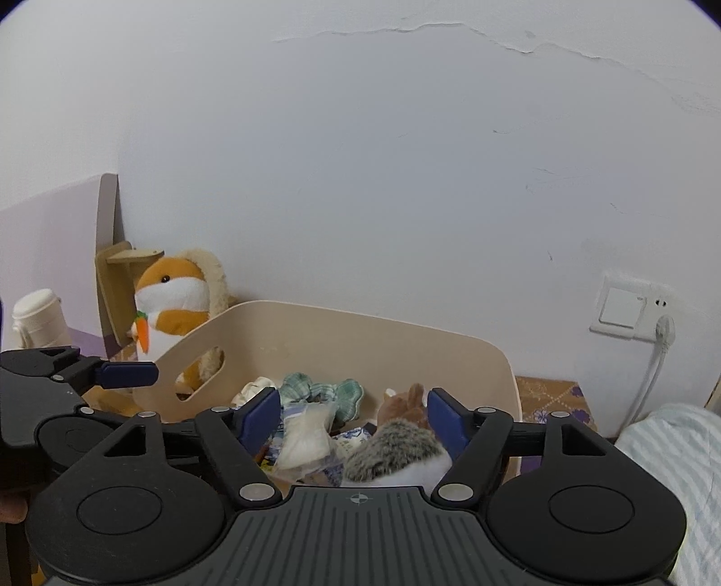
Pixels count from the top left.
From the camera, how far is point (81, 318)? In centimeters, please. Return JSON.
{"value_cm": 49.0}

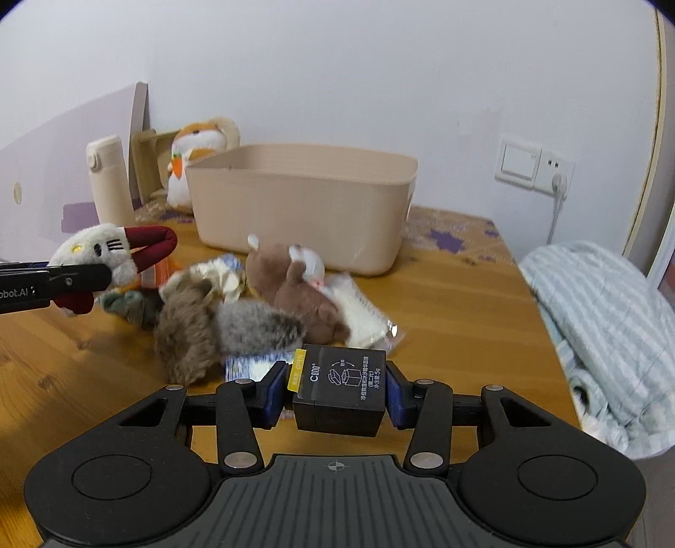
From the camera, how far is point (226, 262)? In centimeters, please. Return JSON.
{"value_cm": 35.0}

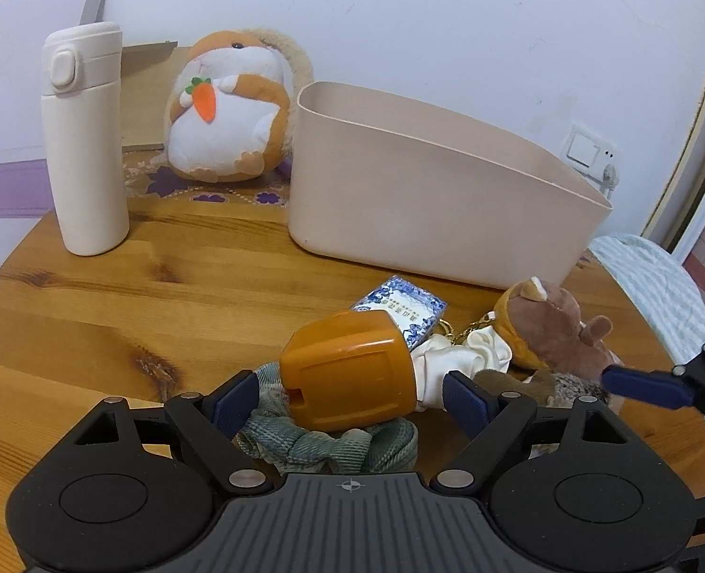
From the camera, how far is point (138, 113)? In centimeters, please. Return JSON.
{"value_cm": 38.5}

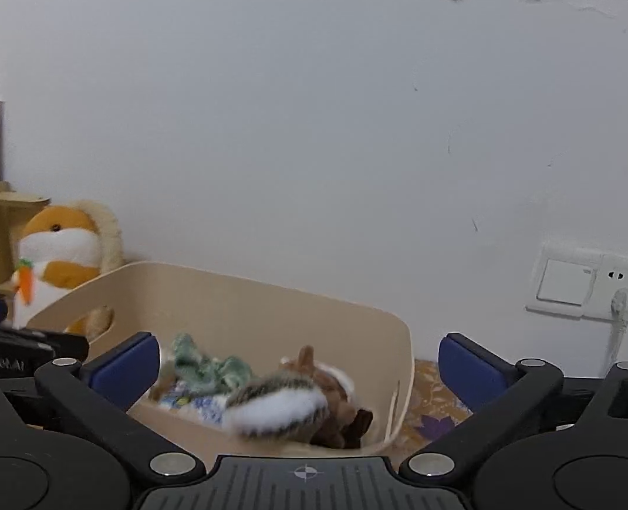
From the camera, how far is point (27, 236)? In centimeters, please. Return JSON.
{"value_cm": 40.6}

